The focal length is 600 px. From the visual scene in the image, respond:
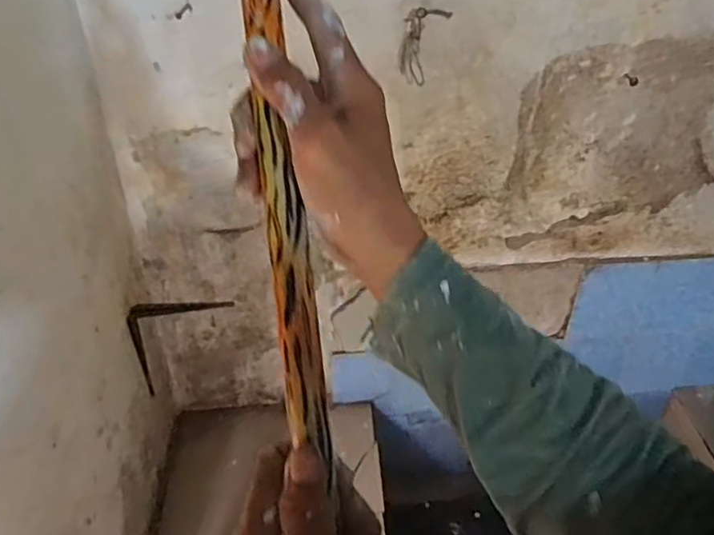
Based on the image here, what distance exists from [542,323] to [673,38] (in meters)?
0.740

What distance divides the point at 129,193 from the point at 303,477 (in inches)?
39.87

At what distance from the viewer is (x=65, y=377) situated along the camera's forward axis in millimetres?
942

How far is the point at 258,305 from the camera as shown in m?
1.433

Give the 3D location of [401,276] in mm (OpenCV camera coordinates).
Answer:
(25, 4, 320)

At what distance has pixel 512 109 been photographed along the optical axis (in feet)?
3.721

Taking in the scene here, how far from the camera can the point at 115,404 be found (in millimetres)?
1151

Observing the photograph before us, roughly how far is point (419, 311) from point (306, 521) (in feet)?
0.372

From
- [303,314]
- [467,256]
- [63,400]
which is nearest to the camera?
[303,314]

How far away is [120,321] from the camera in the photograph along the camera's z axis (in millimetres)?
1190

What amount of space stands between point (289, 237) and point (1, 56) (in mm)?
635

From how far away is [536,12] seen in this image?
1.017 meters

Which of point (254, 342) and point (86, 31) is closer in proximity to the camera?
point (86, 31)

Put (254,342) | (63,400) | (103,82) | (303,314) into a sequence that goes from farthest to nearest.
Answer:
(254,342) → (103,82) → (63,400) → (303,314)

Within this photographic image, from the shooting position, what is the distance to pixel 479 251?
134.1cm

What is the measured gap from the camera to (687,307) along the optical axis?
150.6 cm

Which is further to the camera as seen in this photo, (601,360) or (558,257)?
(601,360)

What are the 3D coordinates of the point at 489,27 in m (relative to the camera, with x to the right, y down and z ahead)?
(0.243, -0.439, 1.034)

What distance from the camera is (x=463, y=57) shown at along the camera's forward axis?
1.064 metres

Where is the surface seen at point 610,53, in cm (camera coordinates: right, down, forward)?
(49.0, -41.3, 106.8)

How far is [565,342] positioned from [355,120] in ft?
4.516

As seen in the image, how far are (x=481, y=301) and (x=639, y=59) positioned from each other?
3.233 ft

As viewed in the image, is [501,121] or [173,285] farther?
[173,285]
